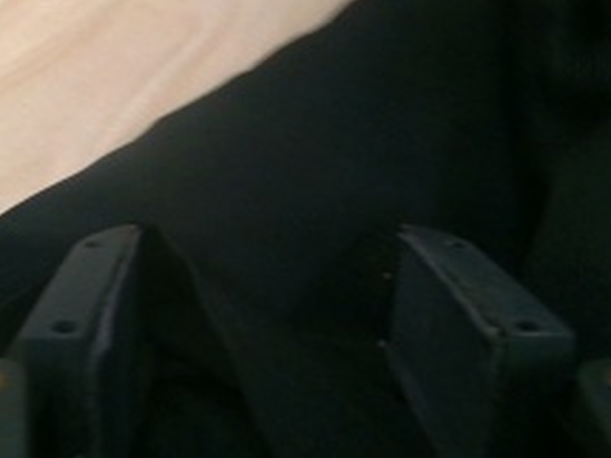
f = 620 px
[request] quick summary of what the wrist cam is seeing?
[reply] Dark gripper fingers are over black fabric that fills most of the view, with a light wood-look surface showing at the top left.
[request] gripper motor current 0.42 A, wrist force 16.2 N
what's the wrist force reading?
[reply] 16.2 N
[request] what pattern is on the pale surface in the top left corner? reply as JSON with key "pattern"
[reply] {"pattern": "wood grain"}
[request] Checking: how far is the cloth at pixel (x=345, y=137) from my camera right now?
[reply] About 6.6 inches.
